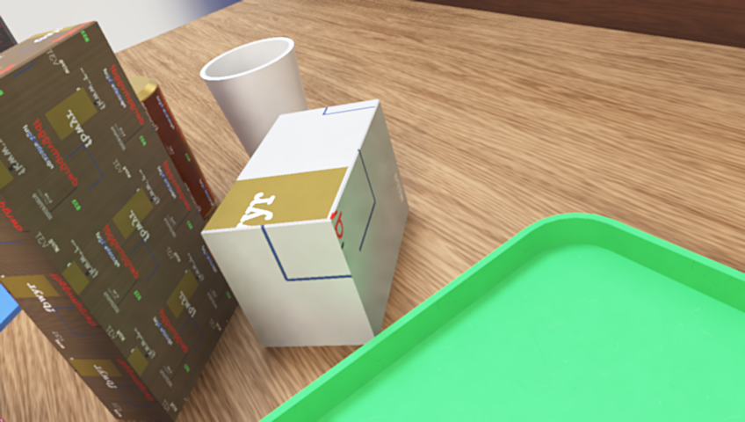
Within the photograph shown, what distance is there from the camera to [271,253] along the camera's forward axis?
268 mm

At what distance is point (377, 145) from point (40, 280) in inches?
7.13

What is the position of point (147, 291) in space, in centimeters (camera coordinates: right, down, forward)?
(-11.0, 3.9, 27.6)

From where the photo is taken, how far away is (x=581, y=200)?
34.7 cm

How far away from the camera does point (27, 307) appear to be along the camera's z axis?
0.825 ft

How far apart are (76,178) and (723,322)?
0.287 m

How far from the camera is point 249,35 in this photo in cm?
87.6

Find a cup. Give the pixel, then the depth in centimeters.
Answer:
(256, 88), 40.3 centimeters

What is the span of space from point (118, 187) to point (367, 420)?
157 mm

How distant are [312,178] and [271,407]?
0.115m

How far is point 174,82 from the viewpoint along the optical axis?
777mm

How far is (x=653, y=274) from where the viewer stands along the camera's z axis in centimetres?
28.1

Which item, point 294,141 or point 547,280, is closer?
point 547,280

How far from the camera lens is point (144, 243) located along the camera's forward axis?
277mm

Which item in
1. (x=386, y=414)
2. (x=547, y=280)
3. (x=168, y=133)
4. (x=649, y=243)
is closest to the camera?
(x=386, y=414)

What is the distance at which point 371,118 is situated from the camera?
1.059 feet

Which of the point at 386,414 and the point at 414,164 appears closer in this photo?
the point at 386,414

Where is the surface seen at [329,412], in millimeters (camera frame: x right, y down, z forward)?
(-20, 94, 264)
